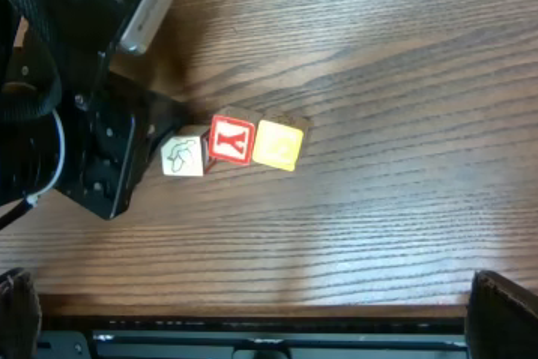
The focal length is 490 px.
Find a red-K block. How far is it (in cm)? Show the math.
Position in the image: (232, 132)
Edges: (211, 136), (253, 144)
Size in the image = sqrt((253 - 211)^2 + (144 - 136)^2) = 43 px
Real size: about 2.9 cm
Depth = focal length * real size / size in the image = 490 * 2.9 / 43 = 33.0 cm
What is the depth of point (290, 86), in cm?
34.3
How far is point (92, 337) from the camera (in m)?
0.42
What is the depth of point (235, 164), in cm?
36.9
